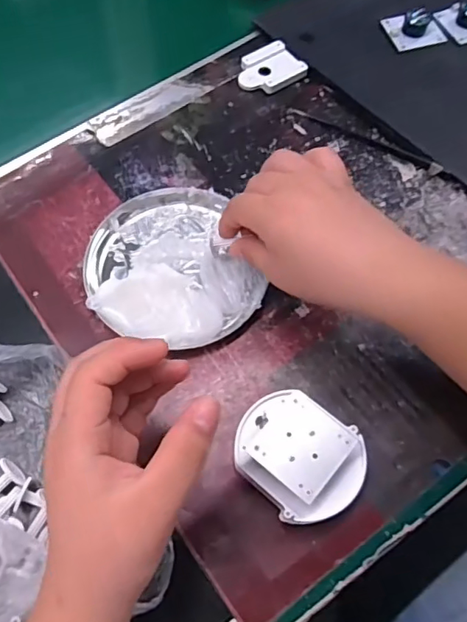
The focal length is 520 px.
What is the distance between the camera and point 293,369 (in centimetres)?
34.7

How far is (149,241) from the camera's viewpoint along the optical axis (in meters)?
0.39

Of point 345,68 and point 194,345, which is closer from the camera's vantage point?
point 194,345

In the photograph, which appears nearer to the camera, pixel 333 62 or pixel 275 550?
pixel 275 550

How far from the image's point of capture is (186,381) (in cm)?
34.0

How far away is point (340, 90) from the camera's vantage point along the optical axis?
1.493 ft

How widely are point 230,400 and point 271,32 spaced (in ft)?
1.13

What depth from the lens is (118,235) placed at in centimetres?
38.6

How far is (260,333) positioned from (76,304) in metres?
0.13

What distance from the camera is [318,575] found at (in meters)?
0.29

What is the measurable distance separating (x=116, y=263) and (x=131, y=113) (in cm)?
15.2

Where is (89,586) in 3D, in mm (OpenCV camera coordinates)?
(-60, 112, 208)

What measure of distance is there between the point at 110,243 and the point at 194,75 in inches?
7.43

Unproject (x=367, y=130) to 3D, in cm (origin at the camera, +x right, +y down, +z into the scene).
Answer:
(10.6, -14.7, 43.8)

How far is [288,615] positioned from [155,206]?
0.937 ft

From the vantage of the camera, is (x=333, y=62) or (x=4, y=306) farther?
(x=333, y=62)

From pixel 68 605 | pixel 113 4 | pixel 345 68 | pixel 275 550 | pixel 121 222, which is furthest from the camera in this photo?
pixel 113 4

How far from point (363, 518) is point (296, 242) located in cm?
16.3

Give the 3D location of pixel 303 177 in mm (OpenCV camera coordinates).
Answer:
(39, -79, 312)

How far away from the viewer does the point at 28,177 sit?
411mm

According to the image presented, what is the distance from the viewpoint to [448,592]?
0.48m

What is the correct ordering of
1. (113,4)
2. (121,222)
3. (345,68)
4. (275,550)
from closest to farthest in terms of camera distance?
(275,550), (121,222), (345,68), (113,4)

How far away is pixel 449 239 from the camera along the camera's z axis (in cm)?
39.8
